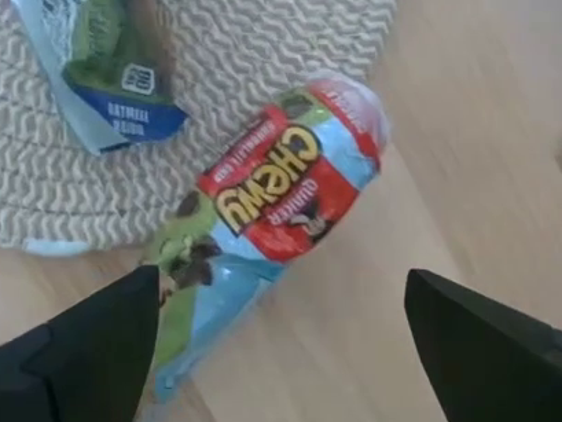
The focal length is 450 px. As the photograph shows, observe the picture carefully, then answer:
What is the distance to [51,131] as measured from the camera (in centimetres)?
12.2

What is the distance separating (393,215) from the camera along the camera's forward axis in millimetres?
140

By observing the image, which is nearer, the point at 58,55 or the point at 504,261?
the point at 58,55

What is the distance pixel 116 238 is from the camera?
12.5 cm

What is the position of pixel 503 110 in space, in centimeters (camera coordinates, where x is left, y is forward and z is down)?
(-6.9, 14.5, -3.1)

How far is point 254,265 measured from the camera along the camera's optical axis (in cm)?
10.7

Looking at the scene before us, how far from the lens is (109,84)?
0.104 metres

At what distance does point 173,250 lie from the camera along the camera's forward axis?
0.108m

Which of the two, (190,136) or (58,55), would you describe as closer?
(58,55)

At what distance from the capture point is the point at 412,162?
0.141 metres

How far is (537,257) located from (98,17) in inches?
5.71

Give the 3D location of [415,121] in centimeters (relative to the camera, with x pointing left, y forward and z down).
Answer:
(-4.1, 14.1, -2.7)

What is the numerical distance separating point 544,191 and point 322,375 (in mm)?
91

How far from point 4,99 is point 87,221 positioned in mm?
42

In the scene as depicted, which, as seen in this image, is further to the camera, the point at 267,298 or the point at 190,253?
the point at 267,298

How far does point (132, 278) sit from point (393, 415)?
0.311 feet

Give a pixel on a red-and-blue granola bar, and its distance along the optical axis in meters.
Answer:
(271,201), 0.106 meters

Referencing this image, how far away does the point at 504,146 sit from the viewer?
0.477 ft
